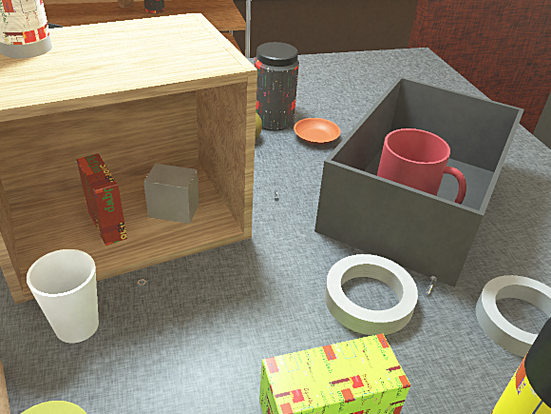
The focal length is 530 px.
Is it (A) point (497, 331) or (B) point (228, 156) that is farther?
(B) point (228, 156)

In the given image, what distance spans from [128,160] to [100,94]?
0.276 metres

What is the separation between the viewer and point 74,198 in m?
0.752

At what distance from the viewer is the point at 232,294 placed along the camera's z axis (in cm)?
64.4

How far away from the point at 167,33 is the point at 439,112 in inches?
18.41

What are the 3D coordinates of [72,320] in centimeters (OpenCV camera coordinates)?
(-21.2, 11.8, 54.8)

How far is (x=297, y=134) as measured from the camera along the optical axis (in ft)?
2.987

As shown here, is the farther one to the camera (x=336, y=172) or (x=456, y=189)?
(x=456, y=189)

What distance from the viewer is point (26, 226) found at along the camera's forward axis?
27.63 inches

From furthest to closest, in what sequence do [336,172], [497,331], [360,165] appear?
[360,165] → [336,172] → [497,331]

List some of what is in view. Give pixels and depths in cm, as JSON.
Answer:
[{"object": "block", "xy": [172, 193], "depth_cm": 69.4}, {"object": "box", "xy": [102, 198], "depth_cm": 63.5}, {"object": "jar", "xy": [276, 85], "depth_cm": 88.7}]

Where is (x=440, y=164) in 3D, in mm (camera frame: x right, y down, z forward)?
(217, -56, 693)

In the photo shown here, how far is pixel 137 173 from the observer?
0.799 meters

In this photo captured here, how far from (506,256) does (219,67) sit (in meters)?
0.464

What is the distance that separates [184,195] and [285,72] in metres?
0.309

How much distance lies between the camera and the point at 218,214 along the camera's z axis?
0.742 meters

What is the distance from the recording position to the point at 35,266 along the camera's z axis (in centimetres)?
54.5

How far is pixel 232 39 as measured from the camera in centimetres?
216.4
